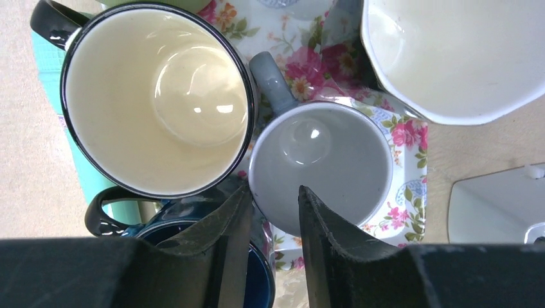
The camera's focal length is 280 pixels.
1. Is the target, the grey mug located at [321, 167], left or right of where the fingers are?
Right
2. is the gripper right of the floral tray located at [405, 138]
No
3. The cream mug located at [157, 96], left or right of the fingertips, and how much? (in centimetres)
8.6 cm to the left
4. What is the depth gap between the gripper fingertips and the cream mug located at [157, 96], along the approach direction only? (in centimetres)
9.0 cm
